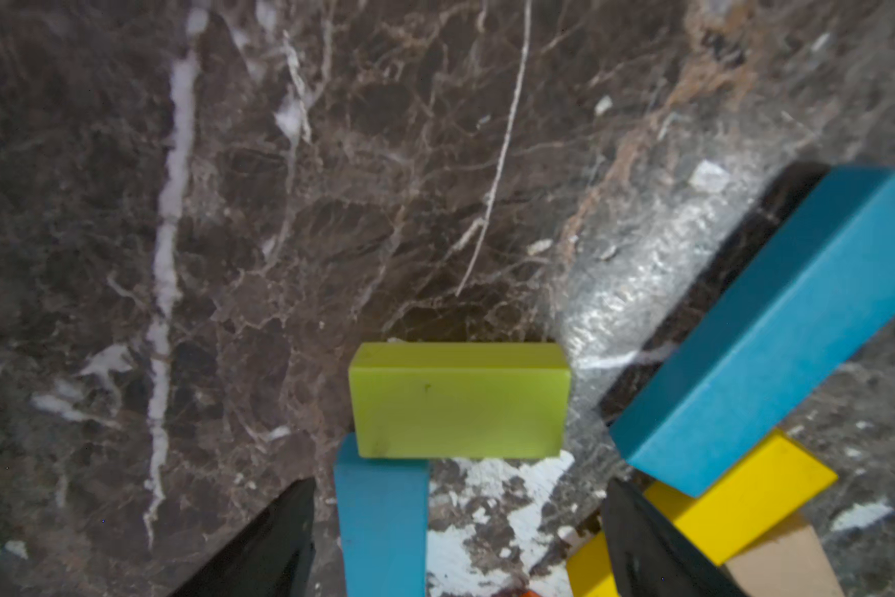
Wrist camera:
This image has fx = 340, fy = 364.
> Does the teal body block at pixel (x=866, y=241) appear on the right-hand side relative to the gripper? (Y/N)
Y
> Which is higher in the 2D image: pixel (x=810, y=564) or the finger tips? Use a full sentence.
The finger tips are higher in the 2D image.
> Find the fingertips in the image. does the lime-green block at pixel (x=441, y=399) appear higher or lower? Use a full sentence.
In the image, the lime-green block at pixel (x=441, y=399) appears higher than the fingertips.
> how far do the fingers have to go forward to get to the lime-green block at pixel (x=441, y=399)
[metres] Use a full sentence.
Only counting the approach direction, the lime-green block at pixel (x=441, y=399) is forward of the fingertip plane by 0.011 m.
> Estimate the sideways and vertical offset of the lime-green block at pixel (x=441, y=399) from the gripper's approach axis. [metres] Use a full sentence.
It's 0.005 m to the left and 0.024 m up in the gripper's frame.
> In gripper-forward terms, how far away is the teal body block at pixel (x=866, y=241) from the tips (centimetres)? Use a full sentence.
The fingertips would draw even with the teal body block at pixel (x=866, y=241) after a forward move of 1.2 cm.
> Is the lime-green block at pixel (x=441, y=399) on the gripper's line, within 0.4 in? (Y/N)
N
